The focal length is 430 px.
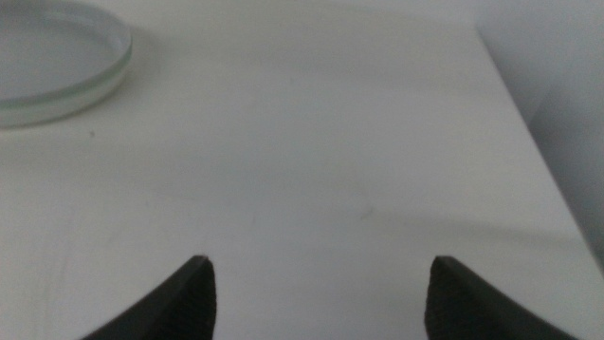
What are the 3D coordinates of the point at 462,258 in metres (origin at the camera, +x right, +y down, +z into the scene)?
(0.107, 0.059, 0.288)

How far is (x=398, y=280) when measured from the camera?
26.9cm

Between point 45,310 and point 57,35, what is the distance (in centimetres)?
30.6

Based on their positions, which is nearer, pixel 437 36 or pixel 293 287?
pixel 293 287

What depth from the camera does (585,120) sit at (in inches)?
21.86

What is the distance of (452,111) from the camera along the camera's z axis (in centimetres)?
41.7

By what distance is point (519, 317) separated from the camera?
0.083 metres

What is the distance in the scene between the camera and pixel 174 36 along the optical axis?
46.0cm

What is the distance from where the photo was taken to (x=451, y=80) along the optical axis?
46.4 centimetres

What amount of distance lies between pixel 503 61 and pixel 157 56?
0.477m

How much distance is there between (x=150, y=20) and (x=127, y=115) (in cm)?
17.5

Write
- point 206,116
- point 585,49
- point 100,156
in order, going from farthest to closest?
point 585,49 → point 206,116 → point 100,156

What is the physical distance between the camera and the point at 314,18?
53.4 centimetres

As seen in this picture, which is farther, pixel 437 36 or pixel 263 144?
pixel 437 36

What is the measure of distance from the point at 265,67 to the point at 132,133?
0.496ft

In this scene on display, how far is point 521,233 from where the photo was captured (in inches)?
12.22

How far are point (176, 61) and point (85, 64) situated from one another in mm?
82

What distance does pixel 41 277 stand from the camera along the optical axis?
24.2 centimetres

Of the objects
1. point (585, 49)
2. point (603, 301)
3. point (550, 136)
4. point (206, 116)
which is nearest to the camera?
point (603, 301)

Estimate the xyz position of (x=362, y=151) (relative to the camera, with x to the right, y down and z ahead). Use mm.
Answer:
(50, -15, 356)

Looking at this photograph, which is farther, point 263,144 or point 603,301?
point 263,144

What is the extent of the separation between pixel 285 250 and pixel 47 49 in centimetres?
31.3

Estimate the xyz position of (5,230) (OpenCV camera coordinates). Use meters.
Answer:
(-0.181, 0.037, 0.262)
